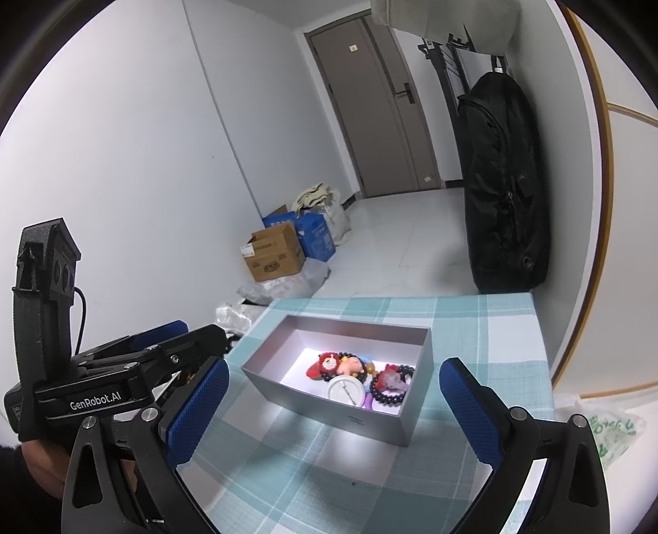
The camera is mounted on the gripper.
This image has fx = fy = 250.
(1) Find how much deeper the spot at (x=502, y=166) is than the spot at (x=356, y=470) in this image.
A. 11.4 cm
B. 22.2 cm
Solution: A
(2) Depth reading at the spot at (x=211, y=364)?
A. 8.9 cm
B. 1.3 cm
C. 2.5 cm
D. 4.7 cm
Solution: A
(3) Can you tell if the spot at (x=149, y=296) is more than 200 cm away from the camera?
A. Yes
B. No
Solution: B
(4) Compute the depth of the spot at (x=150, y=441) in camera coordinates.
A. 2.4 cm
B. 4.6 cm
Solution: B
